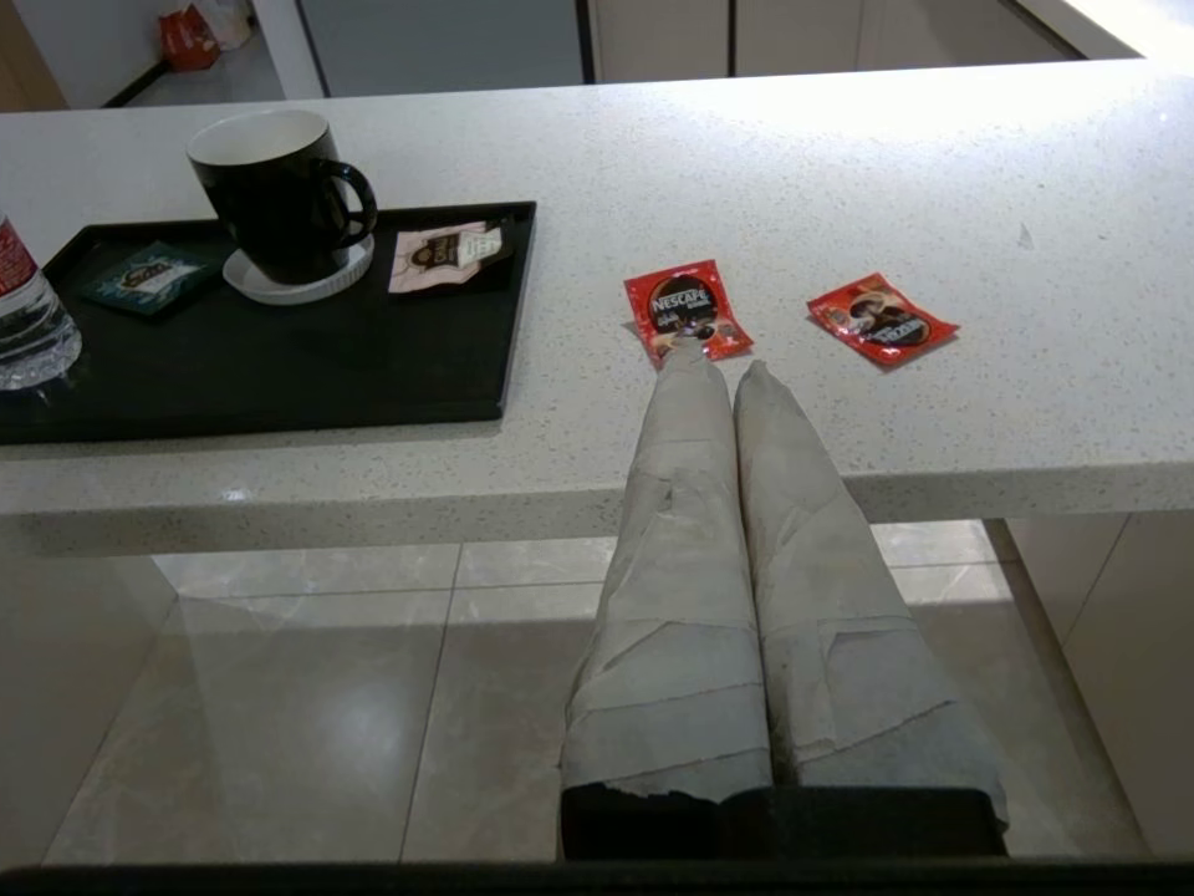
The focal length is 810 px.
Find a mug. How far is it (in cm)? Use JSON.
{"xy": [274, 176], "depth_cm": 50.5}
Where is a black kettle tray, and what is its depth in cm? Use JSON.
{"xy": [229, 365], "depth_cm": 50.8}
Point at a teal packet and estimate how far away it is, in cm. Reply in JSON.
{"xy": [163, 271], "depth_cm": 58.0}
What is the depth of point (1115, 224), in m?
0.608
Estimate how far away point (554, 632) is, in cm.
136.1
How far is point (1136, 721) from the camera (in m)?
1.071
